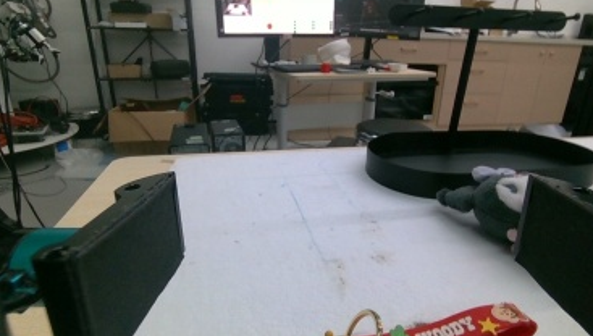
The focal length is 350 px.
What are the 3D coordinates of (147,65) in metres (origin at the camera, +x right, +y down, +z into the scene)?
(-1.237, -0.857, 2.980)

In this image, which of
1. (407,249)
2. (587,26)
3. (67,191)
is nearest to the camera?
(407,249)

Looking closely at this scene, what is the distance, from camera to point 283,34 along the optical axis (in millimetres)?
1736

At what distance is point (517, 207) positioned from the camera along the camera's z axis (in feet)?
0.83

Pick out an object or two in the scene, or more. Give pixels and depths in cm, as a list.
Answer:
- strap (456,331): 18.1 cm

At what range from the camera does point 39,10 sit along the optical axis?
2533 mm

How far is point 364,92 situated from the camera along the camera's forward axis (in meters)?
2.23

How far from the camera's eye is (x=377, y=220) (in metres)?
0.31

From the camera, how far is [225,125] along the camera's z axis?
6.254 ft

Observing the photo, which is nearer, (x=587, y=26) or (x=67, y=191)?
(x=67, y=191)

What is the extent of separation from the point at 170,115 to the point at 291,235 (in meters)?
2.27

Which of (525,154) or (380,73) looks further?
(380,73)

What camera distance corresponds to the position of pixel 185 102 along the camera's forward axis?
258.8cm

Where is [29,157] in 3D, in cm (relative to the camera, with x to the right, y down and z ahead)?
(-176.4, -6.9, 239.7)

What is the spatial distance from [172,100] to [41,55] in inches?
32.76

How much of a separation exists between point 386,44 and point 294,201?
2.59 m

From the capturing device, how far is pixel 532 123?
3.17m

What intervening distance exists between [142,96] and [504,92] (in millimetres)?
3138
